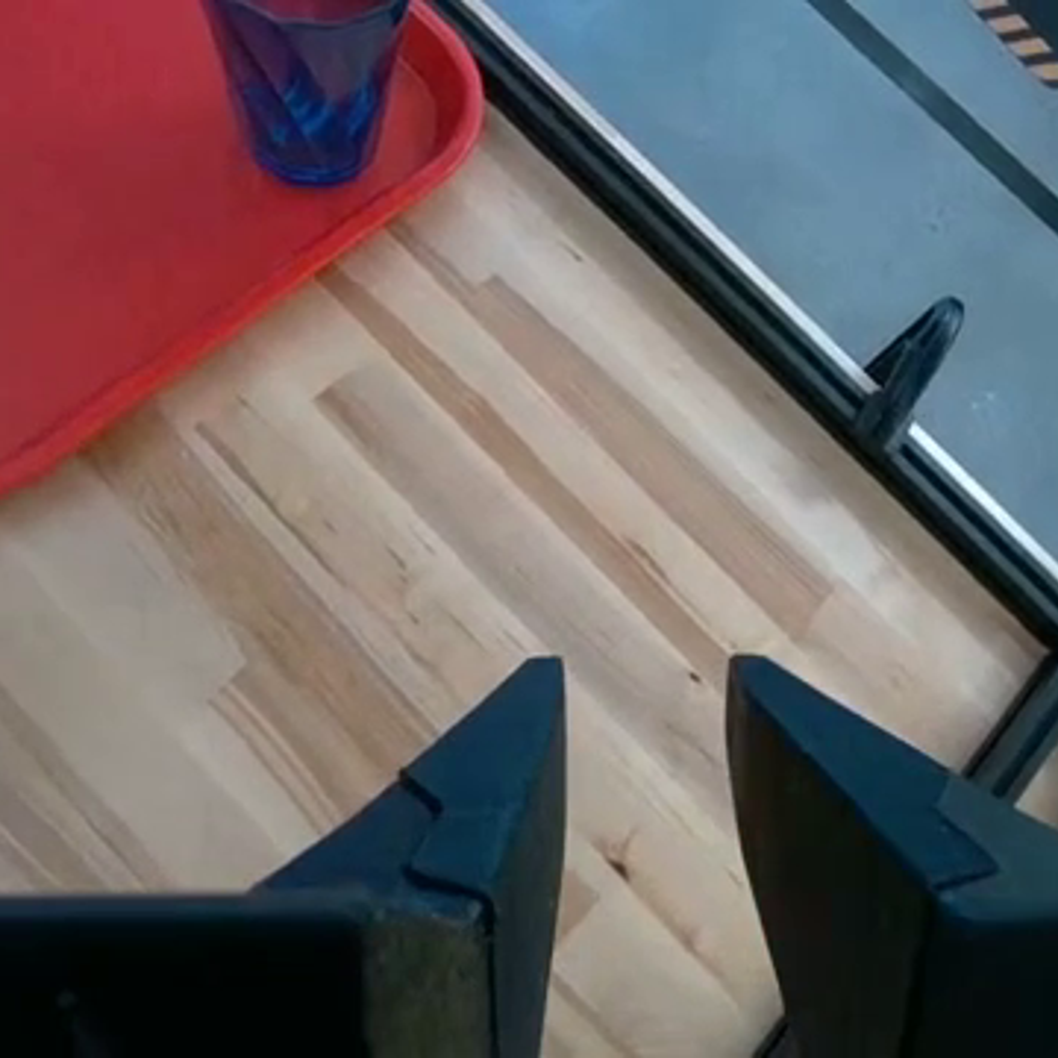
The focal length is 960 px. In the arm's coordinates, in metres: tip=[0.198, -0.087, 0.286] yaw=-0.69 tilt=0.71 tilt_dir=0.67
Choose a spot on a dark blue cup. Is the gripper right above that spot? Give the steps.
Dark blue cup: at (310, 48)
Going straight down, the gripper lands at: (463, 816)
Offset right in the picture ≈ -0.079 m
Offset up in the picture ≈ 0.283 m
Picture right, in the arm's axes = (cos(yaw), sin(yaw)) = (cos(-0.69), sin(-0.69)) = (0.771, -0.637)
Picture up, in the arm's axes = (-sin(yaw), cos(yaw)) = (0.637, 0.771)
Move = offset right × picture right + offset up × picture up = -0.079 × (0.771, -0.637) + 0.283 × (0.637, 0.771) = (0.119, 0.269) m
Goal = tip + move = (0.198, -0.087) + (0.119, 0.269) = (0.317, 0.182) m
Distance to move = √(0.119² + 0.269²) = 0.294 m
Lined up (within 0.02 m)? 0.294 ≥ 0.02, so no
